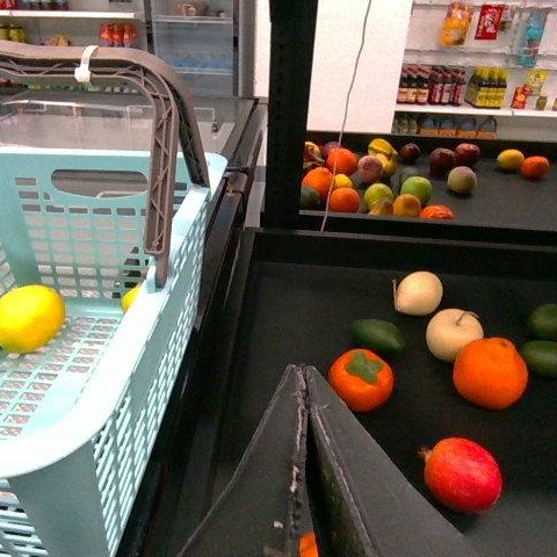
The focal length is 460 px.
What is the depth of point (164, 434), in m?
0.416
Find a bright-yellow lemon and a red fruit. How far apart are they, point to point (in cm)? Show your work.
Bright-yellow lemon: pixel (27, 318), depth ≈ 46.4 cm
Red fruit: pixel (463, 475), depth ≈ 49.7 cm
Offset across the image ≈ 48.6 cm
Depth offset = 49.7 - 46.4 = 3.3 cm
Distance = sqrt(offset across the image^2 + depth offset^2) = sqrt(48.6^2 + 3.3^2) = 48.7 cm
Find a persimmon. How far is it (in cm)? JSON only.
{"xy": [361, 380], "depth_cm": 61.9}
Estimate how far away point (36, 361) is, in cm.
47.5
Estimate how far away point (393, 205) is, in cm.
115.7
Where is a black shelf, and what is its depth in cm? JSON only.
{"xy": [268, 313], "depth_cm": 82.8}
